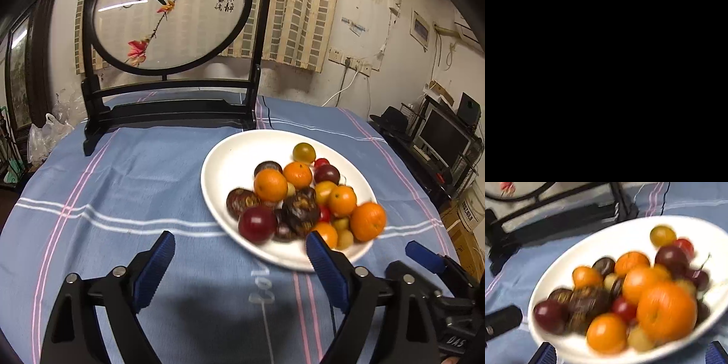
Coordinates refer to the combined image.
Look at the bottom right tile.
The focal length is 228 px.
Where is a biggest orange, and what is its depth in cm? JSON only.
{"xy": [666, 310], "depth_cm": 15.2}
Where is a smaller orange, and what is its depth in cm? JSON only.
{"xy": [607, 333], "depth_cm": 18.9}
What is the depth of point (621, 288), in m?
0.24
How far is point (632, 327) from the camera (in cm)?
21.0
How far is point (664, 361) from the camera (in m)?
0.19
